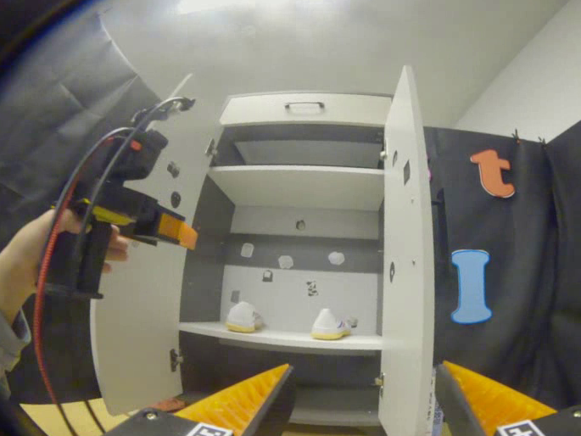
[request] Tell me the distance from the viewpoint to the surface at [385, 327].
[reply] Seen from the camera, the surface at [385, 327] lies at a depth of 45 centimeters.
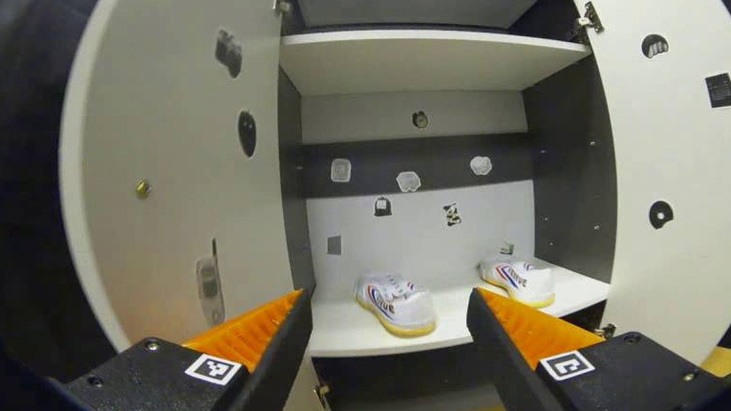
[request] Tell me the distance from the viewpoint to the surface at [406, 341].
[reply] Seen from the camera, the surface at [406, 341] lies at a depth of 36 centimeters.
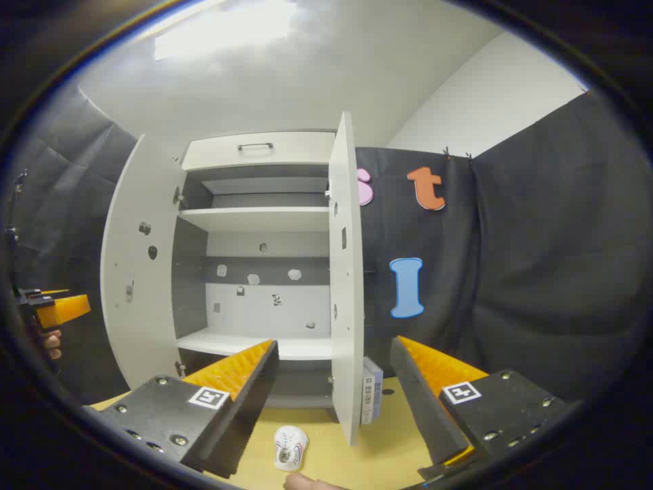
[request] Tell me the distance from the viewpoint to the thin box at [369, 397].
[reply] Seen from the camera, the thin box at [369, 397] lies at a depth of 50 centimeters.
